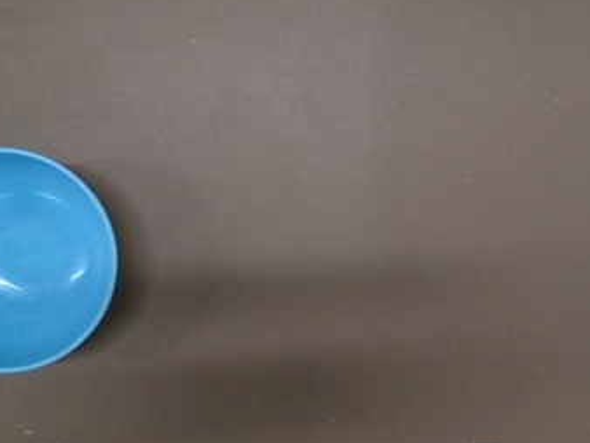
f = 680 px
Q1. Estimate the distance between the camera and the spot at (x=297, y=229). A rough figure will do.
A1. approx. 0.46 meters

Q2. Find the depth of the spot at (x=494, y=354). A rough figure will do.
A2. approx. 0.48 meters

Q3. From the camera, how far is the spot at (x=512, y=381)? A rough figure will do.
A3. approx. 0.48 meters

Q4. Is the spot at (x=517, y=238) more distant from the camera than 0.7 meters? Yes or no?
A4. no

